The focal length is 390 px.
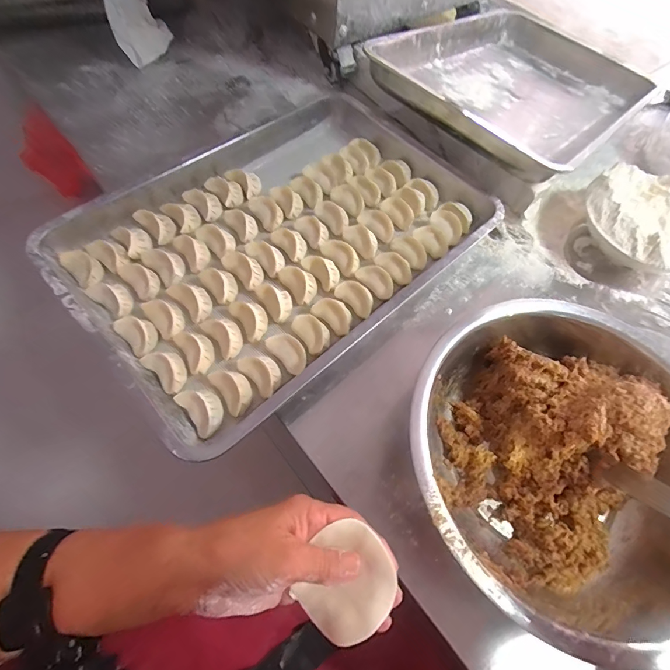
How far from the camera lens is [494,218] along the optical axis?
1.613 ft

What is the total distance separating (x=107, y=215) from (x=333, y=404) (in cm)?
36.0

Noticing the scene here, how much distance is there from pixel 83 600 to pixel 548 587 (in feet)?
1.167

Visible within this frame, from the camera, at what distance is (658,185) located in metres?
0.537

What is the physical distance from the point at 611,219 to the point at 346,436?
0.429 meters

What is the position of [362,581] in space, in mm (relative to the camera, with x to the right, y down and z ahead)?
(19, 170, 269)

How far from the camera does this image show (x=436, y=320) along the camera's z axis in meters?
0.467

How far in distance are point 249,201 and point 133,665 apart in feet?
1.598

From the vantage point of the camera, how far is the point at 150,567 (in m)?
0.248

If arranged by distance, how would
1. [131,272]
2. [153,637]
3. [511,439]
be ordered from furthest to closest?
[131,272] → [511,439] → [153,637]

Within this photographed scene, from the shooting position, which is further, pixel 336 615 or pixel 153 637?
pixel 153 637

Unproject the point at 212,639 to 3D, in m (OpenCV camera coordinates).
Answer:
(-0.101, 0.250, 0.319)

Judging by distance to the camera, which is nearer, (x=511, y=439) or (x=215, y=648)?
(x=215, y=648)

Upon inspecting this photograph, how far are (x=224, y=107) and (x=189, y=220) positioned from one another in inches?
10.74

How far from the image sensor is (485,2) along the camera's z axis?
0.792 meters

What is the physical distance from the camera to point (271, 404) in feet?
1.173

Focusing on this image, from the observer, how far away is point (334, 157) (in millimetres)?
564

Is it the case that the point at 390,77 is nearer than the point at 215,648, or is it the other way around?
the point at 215,648

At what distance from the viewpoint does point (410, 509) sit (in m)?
0.367

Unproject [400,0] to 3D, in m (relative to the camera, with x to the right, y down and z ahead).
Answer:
(0.109, -0.565, 0.642)

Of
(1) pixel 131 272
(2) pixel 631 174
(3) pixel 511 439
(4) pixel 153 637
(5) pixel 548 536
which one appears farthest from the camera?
(2) pixel 631 174

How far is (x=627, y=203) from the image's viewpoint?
0.502m

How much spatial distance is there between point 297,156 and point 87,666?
0.618 metres
